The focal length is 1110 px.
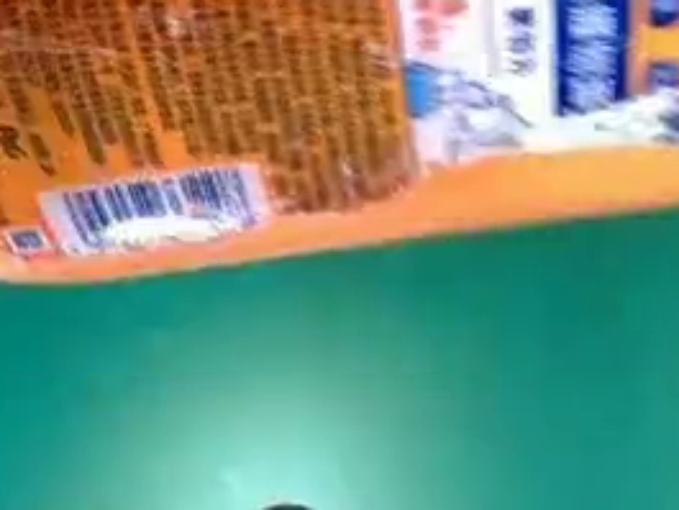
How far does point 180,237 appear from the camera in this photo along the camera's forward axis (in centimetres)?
17.0

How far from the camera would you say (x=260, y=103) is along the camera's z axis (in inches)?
6.02

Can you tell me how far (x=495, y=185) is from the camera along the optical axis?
0.16 meters

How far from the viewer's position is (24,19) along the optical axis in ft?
0.47

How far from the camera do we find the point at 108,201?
6.46 inches

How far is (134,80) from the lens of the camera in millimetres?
150

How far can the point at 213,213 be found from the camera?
0.17 m

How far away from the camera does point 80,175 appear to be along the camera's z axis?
160 millimetres
